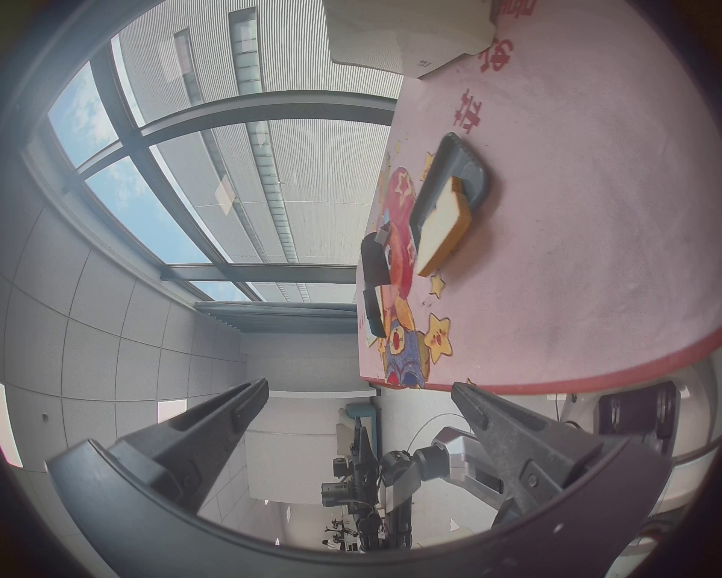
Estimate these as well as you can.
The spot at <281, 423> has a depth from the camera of 129.8 in.
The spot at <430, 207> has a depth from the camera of 10.2 in.
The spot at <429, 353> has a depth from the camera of 10.0 in.
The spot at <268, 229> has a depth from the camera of 52.0 in.
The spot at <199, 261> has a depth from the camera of 65.6 in.
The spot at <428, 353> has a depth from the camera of 10.2 in.
